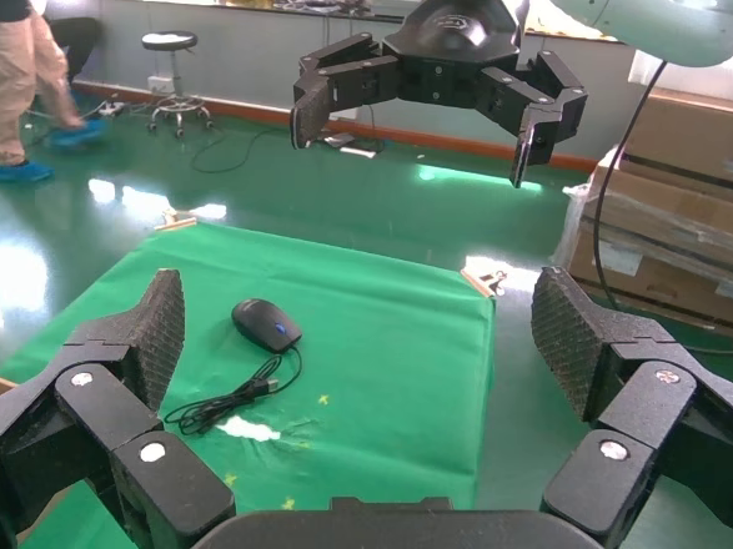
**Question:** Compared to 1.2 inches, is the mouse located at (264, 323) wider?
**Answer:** yes

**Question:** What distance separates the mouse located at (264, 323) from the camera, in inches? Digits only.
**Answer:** 28

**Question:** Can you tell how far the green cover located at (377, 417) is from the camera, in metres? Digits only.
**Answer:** 0.63

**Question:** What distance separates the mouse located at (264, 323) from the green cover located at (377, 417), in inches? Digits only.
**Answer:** 8

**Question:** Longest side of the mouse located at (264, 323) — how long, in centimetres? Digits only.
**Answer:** 9

